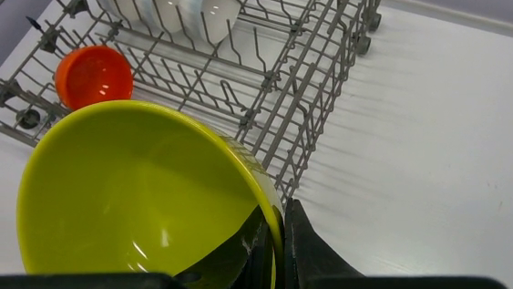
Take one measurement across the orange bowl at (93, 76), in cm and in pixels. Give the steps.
Physical size ≈ 10.8 cm
Edges: (54, 84), (130, 67)
Size in pixels = √((130 − 54)² + (84 − 67)²) = 78 px
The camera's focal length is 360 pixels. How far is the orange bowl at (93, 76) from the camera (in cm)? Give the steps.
Distance = focal length × physical size / size in pixels = 360 × 10.8 / 78 = 49.8 cm
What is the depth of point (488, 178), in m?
0.51
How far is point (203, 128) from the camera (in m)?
0.12
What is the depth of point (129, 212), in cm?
17.9
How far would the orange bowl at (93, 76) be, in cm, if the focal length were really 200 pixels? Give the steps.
Distance = focal length × physical size / size in pixels = 200 × 10.8 / 78 = 27.7 cm
